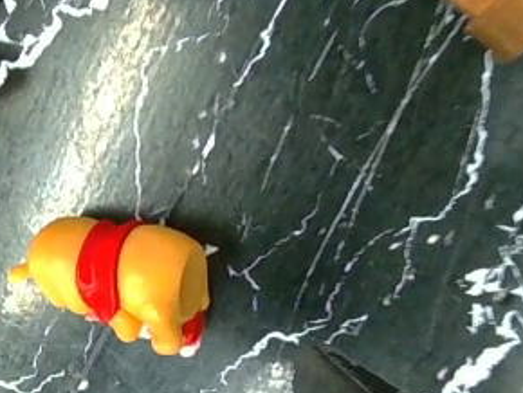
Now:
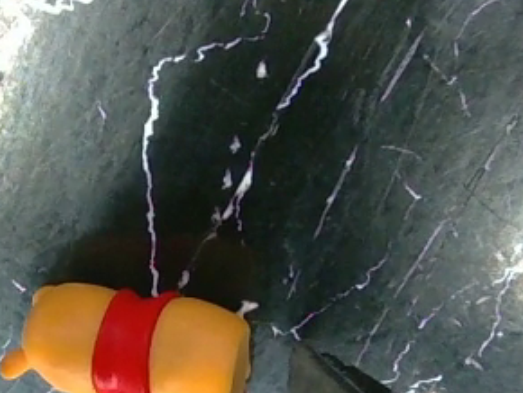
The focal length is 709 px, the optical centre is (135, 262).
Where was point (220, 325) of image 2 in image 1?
[177, 241]
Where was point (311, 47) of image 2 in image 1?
[257, 40]
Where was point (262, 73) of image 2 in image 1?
[223, 59]
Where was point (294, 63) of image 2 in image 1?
[246, 52]
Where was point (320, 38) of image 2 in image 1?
[263, 33]
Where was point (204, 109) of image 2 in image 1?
[180, 86]
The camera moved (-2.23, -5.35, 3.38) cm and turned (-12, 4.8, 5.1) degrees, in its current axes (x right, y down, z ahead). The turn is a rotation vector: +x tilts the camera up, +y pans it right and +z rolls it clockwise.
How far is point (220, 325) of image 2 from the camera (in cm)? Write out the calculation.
In image 1: (177, 241)
Lens distortion: small
With the camera's turn undone = (177, 241) rotated by (12, -4.8, -5.1) degrees = (109, 88)
Disparity in y = 88 - 325 = -237 px
Pixels from centre = 88 - 262 = -174 px
Depth = (focal length * move down - pixels from centre * move ahead) / disparity = (709 * (-5.35) - (-174) * 3.38) / (-237) = (-3793.15 - (-588.12)) / (-237) = -3205.03 / (-237) = 13.5 cm
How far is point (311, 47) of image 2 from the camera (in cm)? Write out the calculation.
In image 1: (257, 40)
Lens distortion: small
With the camera's turn undone = (257, 40) rotated by (12, -4.8, -5.1) degrees = (176, -142)
Disparity in y = -142 - 47 = -189 px
Pixels from centre = -142 - 262 = -404 px
Depth = (focal length * move down - pixels from centre * move ahead) / disparity = (709 * (-5.35) - (-404) * 3.38) / (-189) = (-3793.15 - (-1365.52)) / (-189) = -2427.63 / (-189) = 12.8 cm
